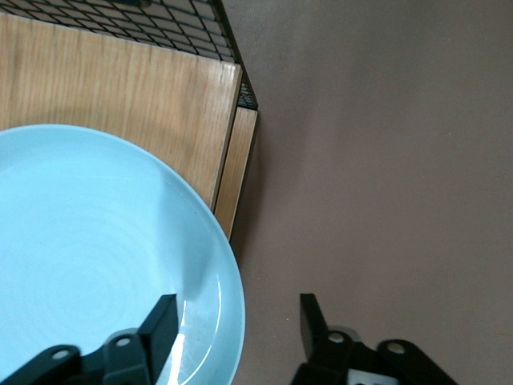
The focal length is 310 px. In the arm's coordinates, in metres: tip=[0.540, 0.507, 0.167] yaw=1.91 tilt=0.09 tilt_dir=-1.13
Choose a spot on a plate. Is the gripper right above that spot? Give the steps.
Plate: at (80, 241)
Spot straight below the gripper: (238, 306)
Error right in the picture ≈ -0.084 m
Error up in the picture ≈ 0.035 m
Picture right, in the arm's axes = (cos(yaw), sin(yaw)) = (cos(1.91), sin(1.91)) = (-0.333, 0.943)
Picture up, in the arm's axes = (-sin(yaw), cos(yaw)) = (-0.943, -0.333)
Move = error right × picture right + error up × picture up = -0.084 × (-0.333, 0.943) + 0.035 × (-0.943, -0.333) = (-0.005, -0.091) m
New position = tip + move = (0.540, 0.507) + (-0.005, -0.091) = (0.535, 0.416) m
Length of the move = √((-0.005)² + (-0.091)²) = 0.091 m
Lined up (within 0.02 m)? 0.091 ≥ 0.02, so no
